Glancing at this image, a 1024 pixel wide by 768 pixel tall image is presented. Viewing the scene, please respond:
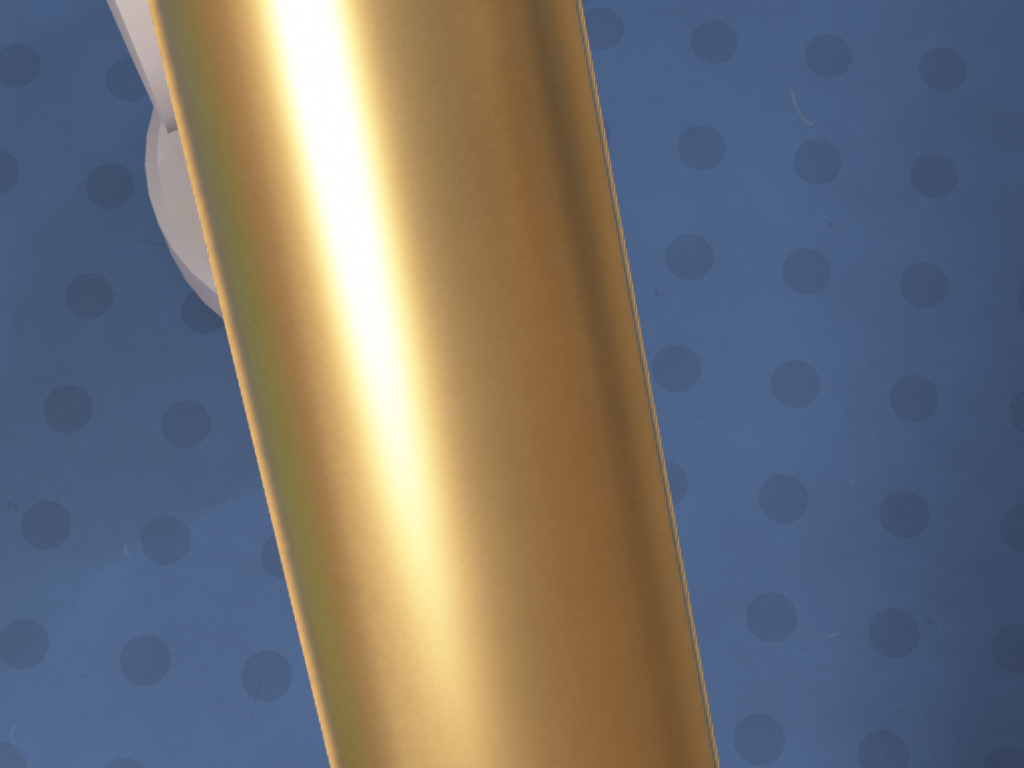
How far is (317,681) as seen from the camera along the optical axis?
37.3 centimetres

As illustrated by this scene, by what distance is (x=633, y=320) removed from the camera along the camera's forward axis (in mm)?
358

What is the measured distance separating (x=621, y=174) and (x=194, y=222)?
131 millimetres

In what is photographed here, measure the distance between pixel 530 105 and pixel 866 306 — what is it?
0.392 meters

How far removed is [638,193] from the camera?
72.0cm

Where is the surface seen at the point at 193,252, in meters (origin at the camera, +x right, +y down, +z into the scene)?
(-0.091, -0.037, 0.678)

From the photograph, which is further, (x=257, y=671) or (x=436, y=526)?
(x=257, y=671)

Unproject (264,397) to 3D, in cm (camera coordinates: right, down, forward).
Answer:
(-3.6, 0.2, 35.0)

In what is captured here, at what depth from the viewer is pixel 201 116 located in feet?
1.103

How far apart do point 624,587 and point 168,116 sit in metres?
0.211

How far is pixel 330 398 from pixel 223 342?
14.62 inches

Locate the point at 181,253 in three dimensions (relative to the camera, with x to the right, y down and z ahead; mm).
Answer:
(-94, -37, 680)

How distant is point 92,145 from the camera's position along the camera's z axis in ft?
2.375

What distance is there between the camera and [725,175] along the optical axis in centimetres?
72.1

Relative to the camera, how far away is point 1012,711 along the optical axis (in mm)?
676

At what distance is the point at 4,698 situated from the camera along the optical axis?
2.223ft

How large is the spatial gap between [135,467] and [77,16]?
0.477ft

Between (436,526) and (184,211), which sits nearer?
(436,526)

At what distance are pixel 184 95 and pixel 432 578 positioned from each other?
0.256 ft

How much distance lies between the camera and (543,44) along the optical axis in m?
0.333
